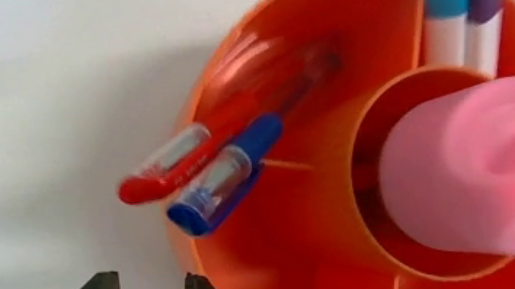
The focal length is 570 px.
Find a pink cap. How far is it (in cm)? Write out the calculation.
Position in the image: (495, 166)
Endpoints: (496, 80), (496, 253)
Size in the image = 253 - 80 = 173 px
Actual size ≈ 4.0 cm
Distance = focal length * actual size / size in the image = 570 * 4.0 / 173 = 13.2 cm
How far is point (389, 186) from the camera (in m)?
0.149
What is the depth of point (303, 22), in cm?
19.8
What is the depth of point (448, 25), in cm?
17.2
